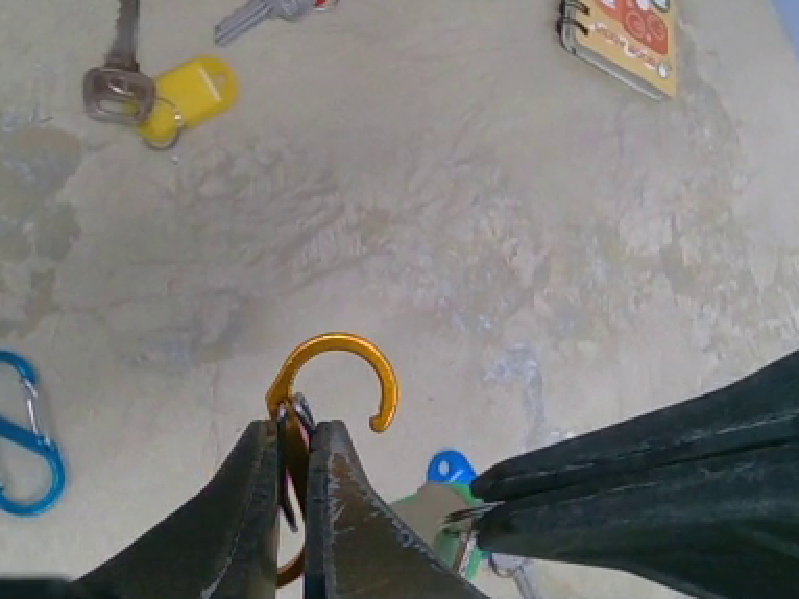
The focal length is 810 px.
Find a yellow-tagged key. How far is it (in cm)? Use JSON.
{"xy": [197, 88], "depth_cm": 30.5}
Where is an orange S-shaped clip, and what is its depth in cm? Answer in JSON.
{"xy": [295, 441], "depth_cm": 13.2}
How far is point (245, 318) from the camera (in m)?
0.300
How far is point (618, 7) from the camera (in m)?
0.435
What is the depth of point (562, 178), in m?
0.402
